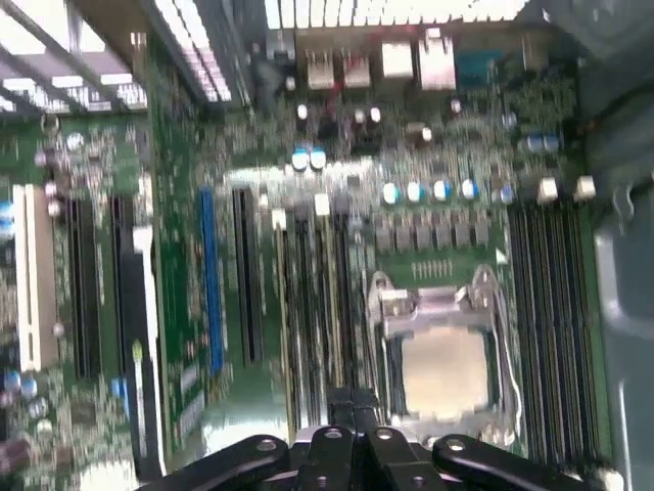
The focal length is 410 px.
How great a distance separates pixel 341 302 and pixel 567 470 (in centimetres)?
14.4

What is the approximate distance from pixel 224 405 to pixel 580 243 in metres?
0.21

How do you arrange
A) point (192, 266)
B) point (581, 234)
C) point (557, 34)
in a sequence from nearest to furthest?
point (192, 266) → point (557, 34) → point (581, 234)

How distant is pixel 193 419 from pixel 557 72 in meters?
0.26

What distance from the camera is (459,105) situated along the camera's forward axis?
8.16 inches

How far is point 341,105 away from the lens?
21.1cm

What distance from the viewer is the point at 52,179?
7.96 inches

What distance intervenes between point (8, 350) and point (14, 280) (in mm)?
34

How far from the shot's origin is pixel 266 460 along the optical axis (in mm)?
100

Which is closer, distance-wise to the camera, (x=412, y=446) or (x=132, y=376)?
(x=412, y=446)

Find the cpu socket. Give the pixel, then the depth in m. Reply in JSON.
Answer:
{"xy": [441, 358], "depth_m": 0.204}

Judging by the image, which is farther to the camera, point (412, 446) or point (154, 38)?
point (154, 38)

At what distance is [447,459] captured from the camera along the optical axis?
10.3cm

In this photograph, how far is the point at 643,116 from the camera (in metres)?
0.18

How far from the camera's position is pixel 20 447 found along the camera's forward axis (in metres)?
0.20

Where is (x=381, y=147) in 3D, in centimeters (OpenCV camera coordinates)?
(2.9, -5.4, 21.4)

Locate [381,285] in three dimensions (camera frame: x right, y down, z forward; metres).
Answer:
(0.028, 0.018, 0.210)

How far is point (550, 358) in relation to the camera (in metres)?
0.21
